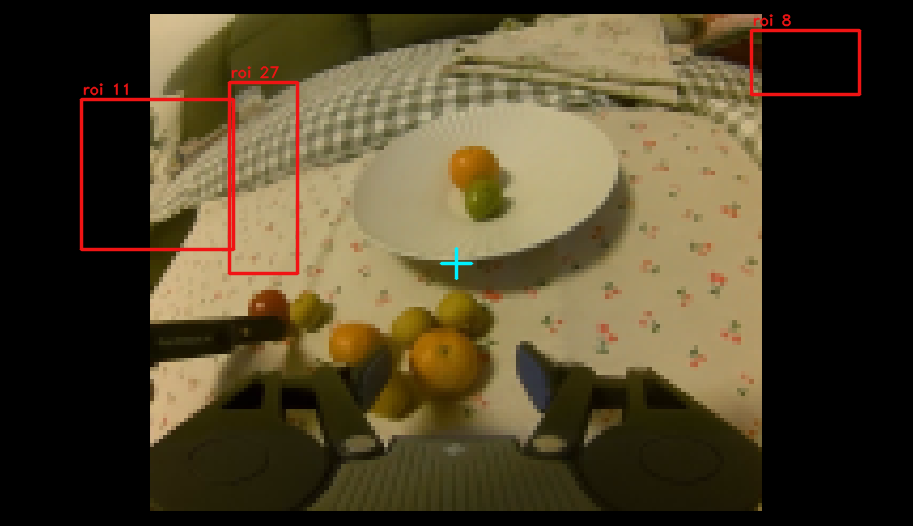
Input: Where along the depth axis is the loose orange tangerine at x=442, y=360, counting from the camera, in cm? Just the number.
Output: 15.6
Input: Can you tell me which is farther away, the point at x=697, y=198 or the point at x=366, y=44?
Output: point at x=366, y=44
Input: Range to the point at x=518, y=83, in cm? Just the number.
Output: 34.6
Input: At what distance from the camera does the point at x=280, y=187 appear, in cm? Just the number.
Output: 41.2
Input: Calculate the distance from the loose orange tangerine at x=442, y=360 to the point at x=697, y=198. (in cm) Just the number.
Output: 22.4
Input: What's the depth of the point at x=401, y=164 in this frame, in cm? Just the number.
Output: 29.4
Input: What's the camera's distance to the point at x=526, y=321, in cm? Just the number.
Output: 18.7
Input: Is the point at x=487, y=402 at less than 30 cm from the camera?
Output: yes
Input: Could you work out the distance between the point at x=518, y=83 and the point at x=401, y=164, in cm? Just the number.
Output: 18.7
